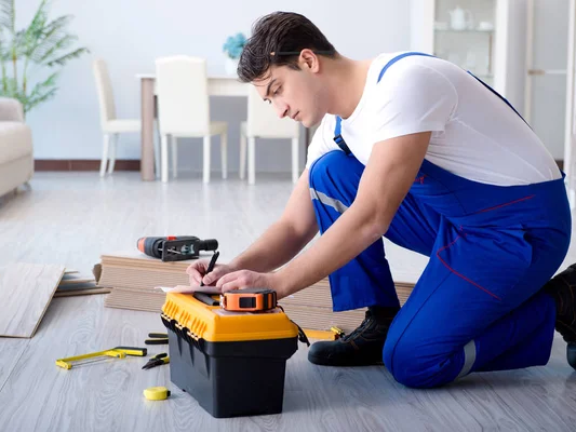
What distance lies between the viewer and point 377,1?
773 centimetres

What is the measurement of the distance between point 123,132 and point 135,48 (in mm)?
935

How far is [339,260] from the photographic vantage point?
5.30 ft

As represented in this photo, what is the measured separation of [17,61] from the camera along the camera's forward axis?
24.2 ft

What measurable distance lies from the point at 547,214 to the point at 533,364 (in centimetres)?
34

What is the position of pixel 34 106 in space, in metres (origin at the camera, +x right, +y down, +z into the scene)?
(-2.14, -0.92, 7.33)

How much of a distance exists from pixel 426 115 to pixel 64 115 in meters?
6.40

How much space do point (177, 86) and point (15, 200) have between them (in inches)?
62.9

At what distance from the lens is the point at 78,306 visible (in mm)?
2568

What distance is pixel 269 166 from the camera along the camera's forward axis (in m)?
7.76

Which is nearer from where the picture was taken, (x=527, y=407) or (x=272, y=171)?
(x=527, y=407)

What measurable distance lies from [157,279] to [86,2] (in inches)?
219

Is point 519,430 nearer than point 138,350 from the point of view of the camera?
Yes

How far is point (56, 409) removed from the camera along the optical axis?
1653mm

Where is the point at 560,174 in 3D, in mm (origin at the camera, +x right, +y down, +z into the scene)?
(575, -88, 1837)

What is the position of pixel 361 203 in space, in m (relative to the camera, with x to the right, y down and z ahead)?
(0.13, -0.02, 1.58)

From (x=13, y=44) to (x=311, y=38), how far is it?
19.6 ft

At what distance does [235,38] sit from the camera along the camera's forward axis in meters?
6.91

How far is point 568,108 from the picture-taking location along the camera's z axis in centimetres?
663

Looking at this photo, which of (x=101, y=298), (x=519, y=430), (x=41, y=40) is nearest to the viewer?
(x=519, y=430)

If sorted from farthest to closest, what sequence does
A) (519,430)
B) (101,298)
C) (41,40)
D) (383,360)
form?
(41,40) → (101,298) → (383,360) → (519,430)

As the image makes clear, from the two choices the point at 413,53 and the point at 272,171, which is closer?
the point at 413,53

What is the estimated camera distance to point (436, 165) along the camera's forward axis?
1.75m
